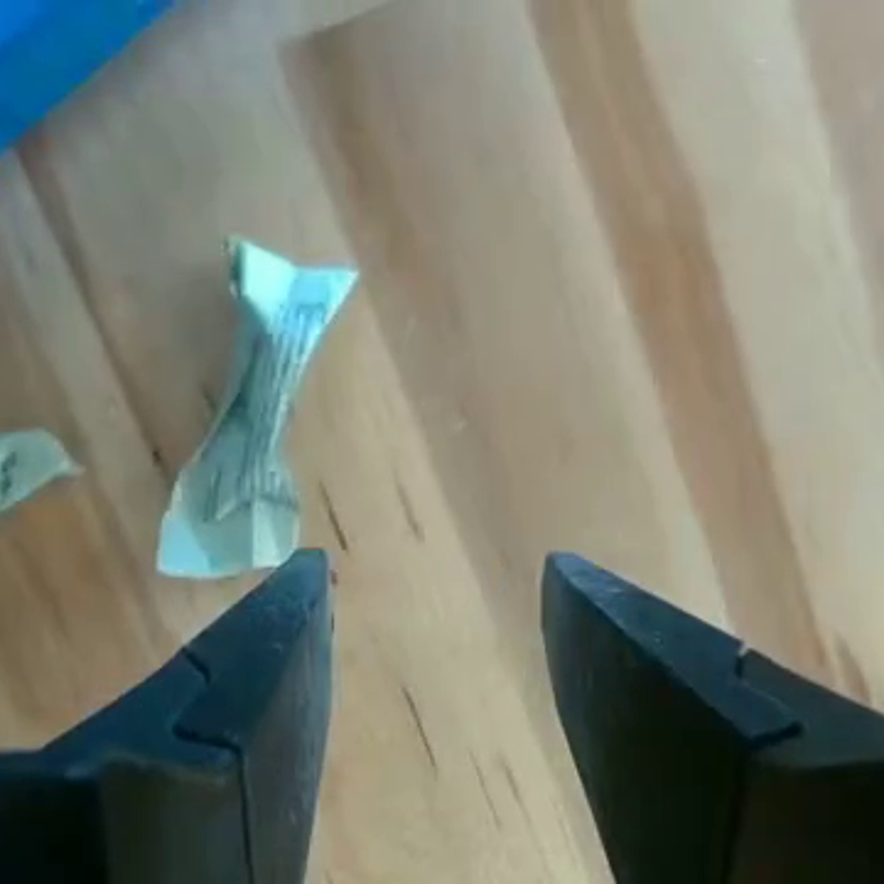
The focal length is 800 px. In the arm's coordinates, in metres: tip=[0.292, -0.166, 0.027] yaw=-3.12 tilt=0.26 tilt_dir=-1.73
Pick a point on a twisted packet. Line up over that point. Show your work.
Twisted packet: pixel (254, 418)
Going straight down, the gripper lands at: (419, 523)
Error right in the picture ~ -0.029 m
Error up in the picture ~ 0.020 m
Picture right, in the arm's axes = (cos(yaw), sin(yaw)) = (cos(-3.12), sin(-3.12)) = (-1.000, -0.022)
Picture up, in the arm's axes = (-sin(yaw), cos(yaw)) = (0.022, -1.000)
Move = error right * picture right + error up * picture up = -0.029 * (-1.000, -0.022) + 0.020 * (0.022, -1.000) = (0.029, -0.019) m
New position = tip + move = (0.292, -0.166) + (0.029, -0.019) = (0.321, -0.185) m
Distance to move = sqrt(0.029**2 + (-0.019)**2) = 0.035 m
Lined up before the move (within 0.02 m)? 0.035 >= 0.02, so no
